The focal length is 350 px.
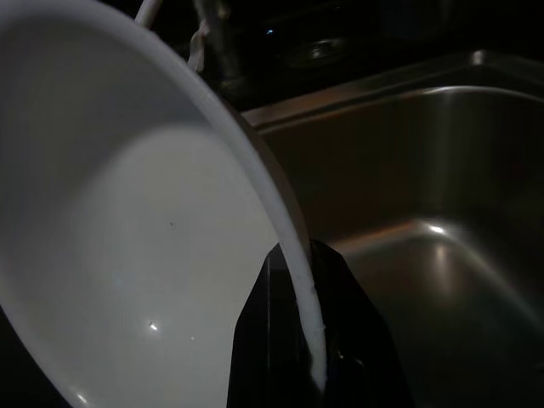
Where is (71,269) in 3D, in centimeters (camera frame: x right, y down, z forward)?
(-8.4, 2.9, 14.7)

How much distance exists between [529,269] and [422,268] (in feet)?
0.313

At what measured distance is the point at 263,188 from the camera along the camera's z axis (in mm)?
62

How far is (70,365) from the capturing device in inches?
5.53

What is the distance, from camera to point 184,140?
0.115m

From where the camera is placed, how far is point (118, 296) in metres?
0.149

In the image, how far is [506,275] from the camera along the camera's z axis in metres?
0.333

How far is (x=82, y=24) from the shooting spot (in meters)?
0.076

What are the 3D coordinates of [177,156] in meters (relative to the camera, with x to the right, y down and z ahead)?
(-0.032, -0.015, 0.119)

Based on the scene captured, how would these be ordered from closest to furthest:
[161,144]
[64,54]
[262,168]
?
[262,168] < [64,54] < [161,144]

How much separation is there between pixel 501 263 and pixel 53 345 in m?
0.377

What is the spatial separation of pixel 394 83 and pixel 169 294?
11.88 inches

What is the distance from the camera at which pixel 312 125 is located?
1.105 feet

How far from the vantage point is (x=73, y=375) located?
0.457 feet

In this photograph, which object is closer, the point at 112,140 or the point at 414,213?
the point at 112,140

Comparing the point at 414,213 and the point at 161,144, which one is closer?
the point at 161,144

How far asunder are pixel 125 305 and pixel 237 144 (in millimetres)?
118

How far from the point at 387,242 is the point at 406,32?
0.764 feet

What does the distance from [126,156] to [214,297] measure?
6.3 cm

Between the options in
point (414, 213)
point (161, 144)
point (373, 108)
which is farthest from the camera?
point (414, 213)

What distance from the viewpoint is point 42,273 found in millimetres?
143

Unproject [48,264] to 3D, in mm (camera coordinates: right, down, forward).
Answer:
(-92, 27, 143)

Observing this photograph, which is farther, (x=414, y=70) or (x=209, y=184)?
(x=414, y=70)
